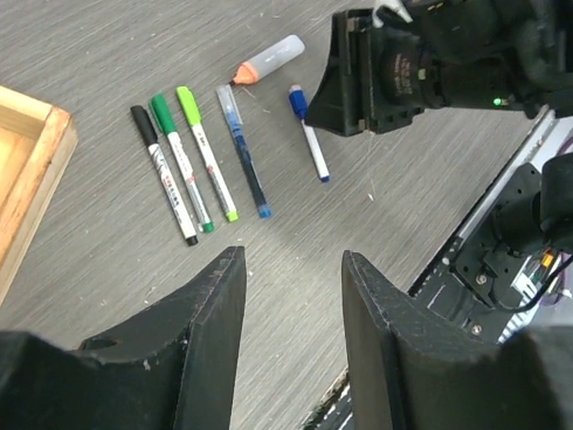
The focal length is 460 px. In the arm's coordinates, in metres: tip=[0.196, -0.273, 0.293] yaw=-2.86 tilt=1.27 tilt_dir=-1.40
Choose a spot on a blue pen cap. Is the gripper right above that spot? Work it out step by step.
Blue pen cap: pixel (296, 98)
Spot straight below the gripper: (183, 332)
Gap right in the picture ≈ 0.092 m
Gap up in the picture ≈ 0.245 m
Picture right, in the arm's axes = (cos(yaw), sin(yaw)) = (cos(-2.86), sin(-2.86)) = (-0.961, -0.278)
Picture up, in the arm's axes = (-sin(yaw), cos(yaw)) = (0.278, -0.961)
Move = gap right × picture right + gap up × picture up = 0.092 × (-0.961, -0.278) + 0.245 × (0.278, -0.961) = (-0.020, -0.261) m
Target = tip + move = (0.196, -0.273) + (-0.020, -0.261) = (0.176, -0.534) m
Length of the move = √((-0.020)² + (-0.261)²) = 0.262 m
Lined up (within 0.02 m)? 0.262 ≥ 0.02, so no
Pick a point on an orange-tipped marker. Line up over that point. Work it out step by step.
Orange-tipped marker: pixel (289, 48)
Spot straight below the gripper: (183, 332)
Gap right in the picture ≈ 0.080 m
Gap up in the picture ≈ 0.303 m
Picture right, in the arm's axes = (cos(yaw), sin(yaw)) = (cos(-2.86), sin(-2.86)) = (-0.961, -0.278)
Picture up, in the arm's axes = (-sin(yaw), cos(yaw)) = (0.278, -0.961)
Move = gap right × picture right + gap up × picture up = 0.080 × (-0.961, -0.278) + 0.303 × (0.278, -0.961) = (0.007, -0.313) m
Target = tip + move = (0.196, -0.273) + (0.007, -0.313) = (0.203, -0.586) m
Length of the move = √(0.007² + (-0.313)²) = 0.313 m
Lined up before moving (within 0.02 m)? 0.313 ≥ 0.02, so no
